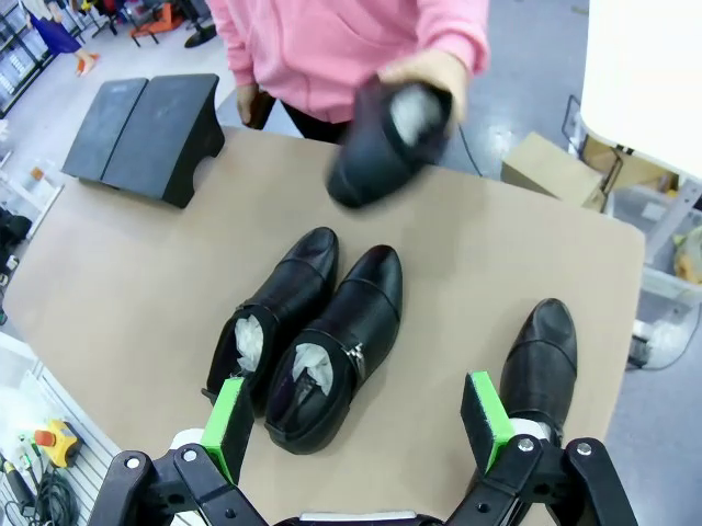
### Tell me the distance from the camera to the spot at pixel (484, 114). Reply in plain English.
Estimated at 180.1 cm.

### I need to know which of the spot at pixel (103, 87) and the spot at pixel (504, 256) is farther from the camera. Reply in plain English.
It's the spot at pixel (103, 87).

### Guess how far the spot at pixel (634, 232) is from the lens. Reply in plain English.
I'd say 46.1 cm.

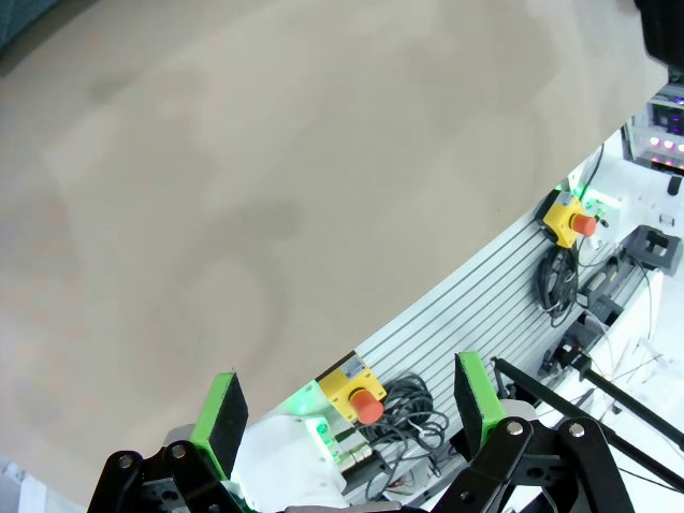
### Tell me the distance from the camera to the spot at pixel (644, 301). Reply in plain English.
Estimated at 85.1 cm.

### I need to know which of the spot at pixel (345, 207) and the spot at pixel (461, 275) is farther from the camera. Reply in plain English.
It's the spot at pixel (461, 275).

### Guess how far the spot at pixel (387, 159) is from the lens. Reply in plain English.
I'd say 33.5 cm.

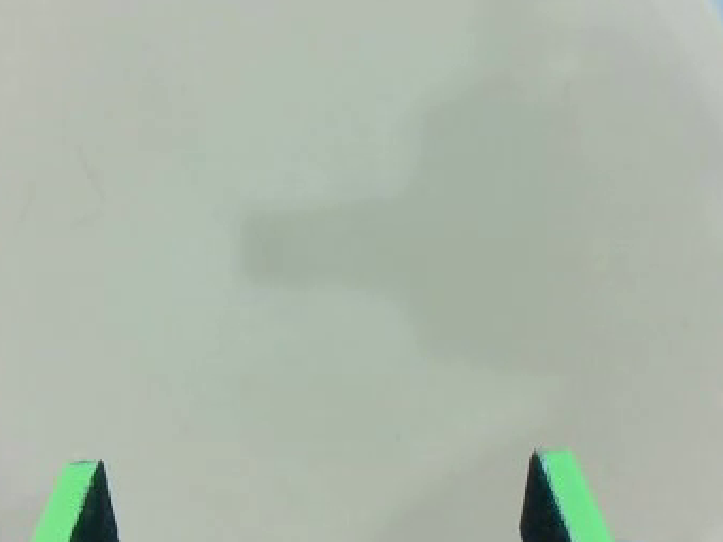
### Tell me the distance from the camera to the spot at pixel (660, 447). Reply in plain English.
Estimated at 33.8 cm.

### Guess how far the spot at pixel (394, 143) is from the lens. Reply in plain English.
I'd say 30.8 cm.

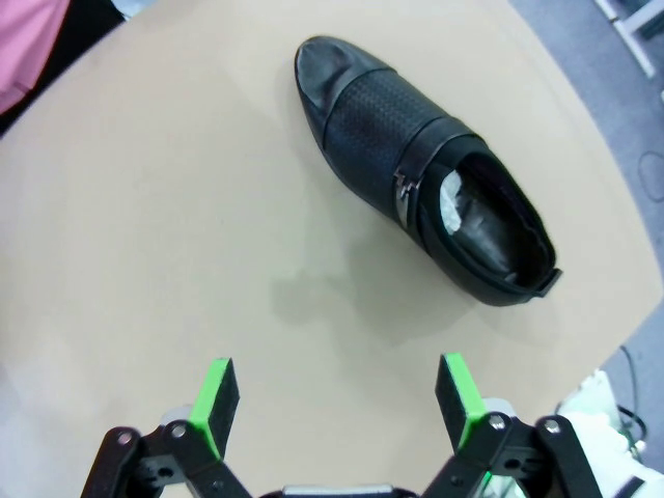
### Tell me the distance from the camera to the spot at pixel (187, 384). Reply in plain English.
Estimated at 31.9 cm.

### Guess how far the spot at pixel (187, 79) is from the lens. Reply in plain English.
I'd say 31.2 cm.

